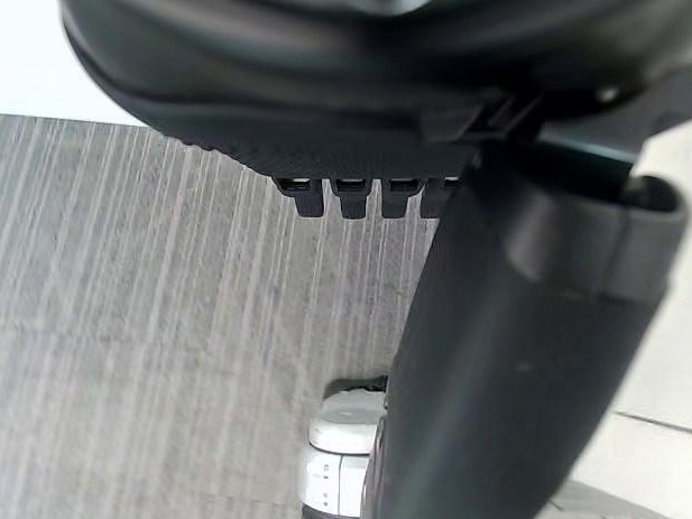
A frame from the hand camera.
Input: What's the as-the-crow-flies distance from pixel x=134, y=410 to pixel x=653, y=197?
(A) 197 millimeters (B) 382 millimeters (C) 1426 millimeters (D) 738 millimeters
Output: (D)
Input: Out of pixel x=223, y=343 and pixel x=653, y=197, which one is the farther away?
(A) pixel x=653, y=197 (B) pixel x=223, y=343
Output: (B)
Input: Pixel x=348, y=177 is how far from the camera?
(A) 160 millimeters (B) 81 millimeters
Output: (B)
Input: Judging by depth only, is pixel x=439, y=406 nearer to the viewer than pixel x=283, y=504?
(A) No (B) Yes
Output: (B)
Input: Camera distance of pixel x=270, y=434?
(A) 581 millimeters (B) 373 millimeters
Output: (A)
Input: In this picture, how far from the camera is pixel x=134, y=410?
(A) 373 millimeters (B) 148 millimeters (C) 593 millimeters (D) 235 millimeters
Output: (C)
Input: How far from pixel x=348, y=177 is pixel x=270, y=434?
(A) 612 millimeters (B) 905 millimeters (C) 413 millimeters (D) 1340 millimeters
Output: (A)
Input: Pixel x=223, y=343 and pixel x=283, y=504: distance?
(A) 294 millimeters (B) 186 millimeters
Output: (A)
